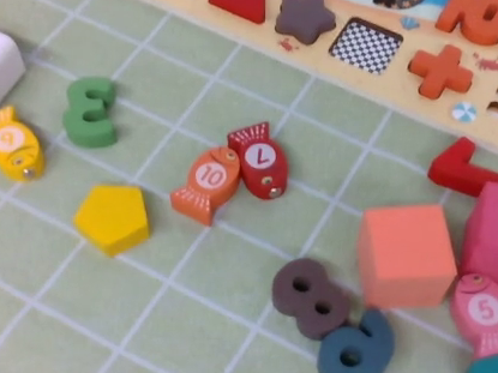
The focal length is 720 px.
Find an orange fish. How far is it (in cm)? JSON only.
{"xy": [210, 186], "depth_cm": 34.8}
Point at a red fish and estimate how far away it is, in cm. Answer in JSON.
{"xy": [264, 158], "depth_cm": 35.5}
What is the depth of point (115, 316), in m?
0.328
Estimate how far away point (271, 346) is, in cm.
32.2
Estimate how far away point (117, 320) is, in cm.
32.7
